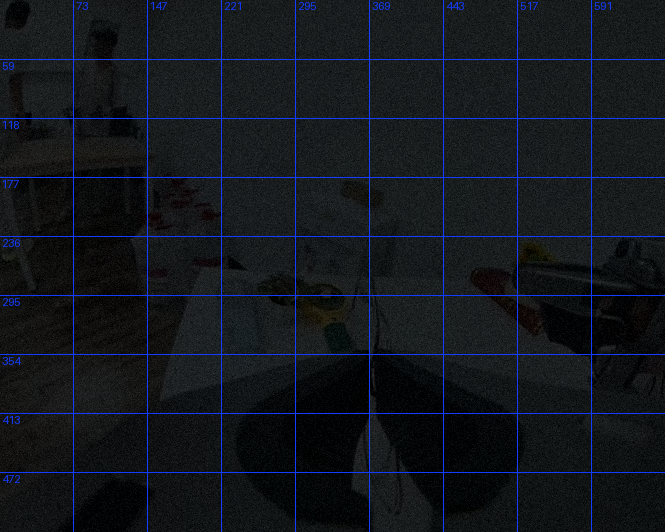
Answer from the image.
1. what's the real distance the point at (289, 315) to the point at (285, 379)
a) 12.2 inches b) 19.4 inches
a
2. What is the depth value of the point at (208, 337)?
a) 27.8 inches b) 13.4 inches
b
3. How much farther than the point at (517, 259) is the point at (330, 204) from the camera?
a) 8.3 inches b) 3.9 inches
a
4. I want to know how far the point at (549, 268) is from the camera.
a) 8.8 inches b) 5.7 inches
b
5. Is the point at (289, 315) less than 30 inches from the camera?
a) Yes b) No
a
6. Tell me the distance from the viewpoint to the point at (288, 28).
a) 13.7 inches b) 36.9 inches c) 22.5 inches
b
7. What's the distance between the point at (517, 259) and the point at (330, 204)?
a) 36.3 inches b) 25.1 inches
b
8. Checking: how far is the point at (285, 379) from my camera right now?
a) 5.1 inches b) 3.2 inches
b
